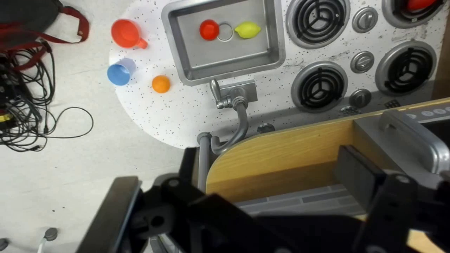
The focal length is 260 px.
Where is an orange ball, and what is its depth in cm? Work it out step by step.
Pixel: (161, 82)
Endpoints: (152, 84), (170, 84)
Size in the image = 170 − 152 = 18 px
Actual size ≈ 4.2 cm
Distance from the camera = focal length × actual size / size in the image = 260 × 4.2 / 18 = 60.7 cm
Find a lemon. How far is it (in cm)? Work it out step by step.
Pixel: (247, 29)
Endpoints: (240, 36), (254, 22)
Size in the image = √((254 − 240)² + (36 − 22)²) = 20 px
Actual size ≈ 4.3 cm
Distance from the camera = focal length × actual size / size in the image = 260 × 4.3 / 20 = 55.9 cm
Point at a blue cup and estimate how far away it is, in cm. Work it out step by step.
Pixel: (121, 70)
Endpoints: (109, 79), (135, 65)
Size in the image = √((135 − 109)² + (79 − 65)²) = 30 px
Actual size ≈ 6.5 cm
Distance from the camera = focal length × actual size / size in the image = 260 × 6.5 / 30 = 56.3 cm
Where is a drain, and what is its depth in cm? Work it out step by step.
Pixel: (225, 33)
Endpoints: (224, 41), (227, 23)
Size in the image = √((227 − 224)² + (41 − 23)²) = 18 px
Actual size ≈ 4.1 cm
Distance from the camera = focal length × actual size / size in the image = 260 × 4.1 / 18 = 59.2 cm
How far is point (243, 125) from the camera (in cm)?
48.1
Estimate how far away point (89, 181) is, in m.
1.461
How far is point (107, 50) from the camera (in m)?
1.123
